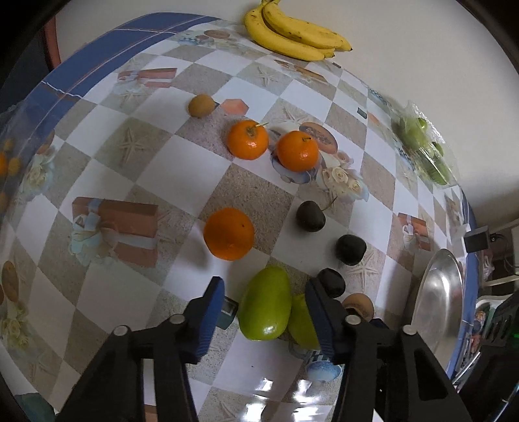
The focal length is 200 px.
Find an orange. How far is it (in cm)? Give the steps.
Position in the image: (227, 230)
Edge pixels: (216, 211), (242, 257)
Apparent size = sqrt((242 - 216)^2 + (257 - 211)^2) = 53 px
Real size ≈ 3.6 cm
Depth = focal length * real size / apparent size = 200 * 3.6 / 53 = 13.6 cm
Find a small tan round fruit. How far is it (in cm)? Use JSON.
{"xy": [202, 104], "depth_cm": 15.9}
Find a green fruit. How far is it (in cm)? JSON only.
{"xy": [263, 311], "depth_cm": 11.7}
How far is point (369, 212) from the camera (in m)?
0.209
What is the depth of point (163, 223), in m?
0.144
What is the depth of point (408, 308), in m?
0.184
